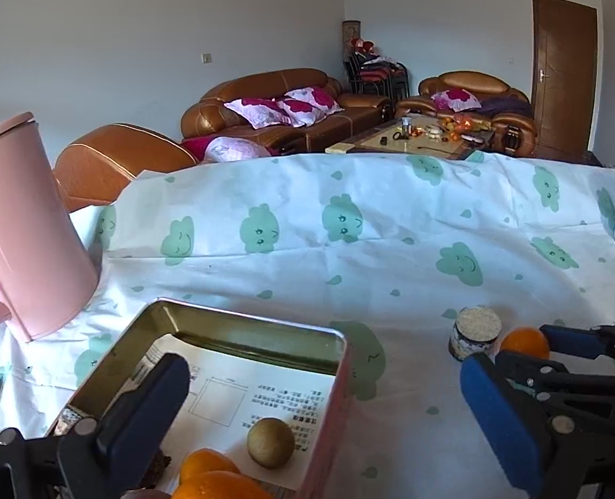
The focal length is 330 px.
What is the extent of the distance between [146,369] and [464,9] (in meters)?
4.645

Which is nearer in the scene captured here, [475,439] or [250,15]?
[475,439]

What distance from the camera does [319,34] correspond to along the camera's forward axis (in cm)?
349.3

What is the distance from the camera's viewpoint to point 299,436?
170 mm

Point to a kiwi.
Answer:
[270, 441]

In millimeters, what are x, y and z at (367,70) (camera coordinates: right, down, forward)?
(717, -2242, 3595)

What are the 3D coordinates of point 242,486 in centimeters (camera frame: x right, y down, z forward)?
(-2.7, 9.2, 10.1)

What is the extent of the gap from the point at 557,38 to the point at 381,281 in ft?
14.964

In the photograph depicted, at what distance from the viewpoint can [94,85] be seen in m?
1.731

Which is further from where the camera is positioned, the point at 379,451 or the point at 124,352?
the point at 124,352

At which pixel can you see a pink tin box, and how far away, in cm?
(247, 340), 22.0 cm

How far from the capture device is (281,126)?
7.397 feet

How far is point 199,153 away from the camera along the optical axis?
1.347 m

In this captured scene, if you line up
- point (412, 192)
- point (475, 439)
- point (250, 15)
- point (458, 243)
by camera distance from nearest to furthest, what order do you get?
point (475, 439), point (458, 243), point (412, 192), point (250, 15)

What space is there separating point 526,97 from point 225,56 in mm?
3333

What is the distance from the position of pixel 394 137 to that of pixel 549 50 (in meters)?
3.148

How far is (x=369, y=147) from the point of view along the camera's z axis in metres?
1.728

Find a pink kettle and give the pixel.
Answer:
(6, 229)

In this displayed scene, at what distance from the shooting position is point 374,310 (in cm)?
25.2

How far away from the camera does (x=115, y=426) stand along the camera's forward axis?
62 millimetres
